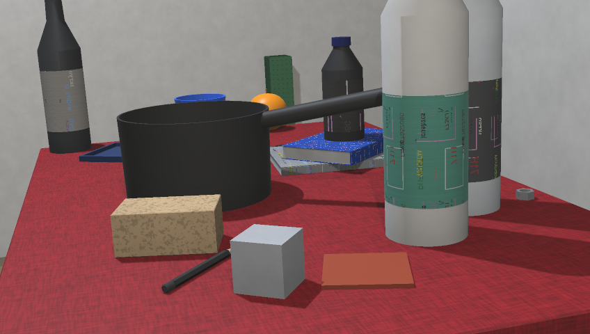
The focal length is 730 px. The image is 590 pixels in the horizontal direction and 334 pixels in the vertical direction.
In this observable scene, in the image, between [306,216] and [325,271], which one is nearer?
[325,271]

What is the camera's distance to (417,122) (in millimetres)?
721

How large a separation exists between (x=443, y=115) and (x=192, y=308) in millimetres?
305

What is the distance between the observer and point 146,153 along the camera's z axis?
89.6 cm

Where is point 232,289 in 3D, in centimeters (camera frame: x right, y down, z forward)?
(-5.7, 11.1, 66.3)

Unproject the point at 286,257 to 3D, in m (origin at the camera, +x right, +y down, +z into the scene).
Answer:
(-0.007, 0.079, 0.635)

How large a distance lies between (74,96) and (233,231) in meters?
0.62

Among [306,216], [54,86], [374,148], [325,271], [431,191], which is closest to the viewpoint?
[325,271]

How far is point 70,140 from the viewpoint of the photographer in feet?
4.37

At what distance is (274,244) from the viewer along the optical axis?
0.63 meters

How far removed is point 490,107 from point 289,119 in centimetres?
24.7

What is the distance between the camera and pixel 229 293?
653 millimetres

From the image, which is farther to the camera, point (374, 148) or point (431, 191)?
point (374, 148)

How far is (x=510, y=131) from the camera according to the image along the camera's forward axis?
4.655 feet

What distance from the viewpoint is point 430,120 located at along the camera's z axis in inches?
28.29

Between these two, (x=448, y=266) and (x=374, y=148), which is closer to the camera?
(x=448, y=266)

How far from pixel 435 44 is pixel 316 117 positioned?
0.797 ft

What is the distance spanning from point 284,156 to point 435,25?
1.567 ft

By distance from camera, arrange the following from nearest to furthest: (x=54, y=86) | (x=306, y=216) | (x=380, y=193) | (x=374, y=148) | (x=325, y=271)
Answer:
(x=325, y=271) → (x=306, y=216) → (x=380, y=193) → (x=374, y=148) → (x=54, y=86)

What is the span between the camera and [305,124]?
151.2 cm

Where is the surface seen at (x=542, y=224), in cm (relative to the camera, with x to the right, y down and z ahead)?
(27.1, 6.3, 80.0)

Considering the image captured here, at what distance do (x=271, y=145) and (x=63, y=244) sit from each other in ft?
1.85

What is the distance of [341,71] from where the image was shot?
1116mm
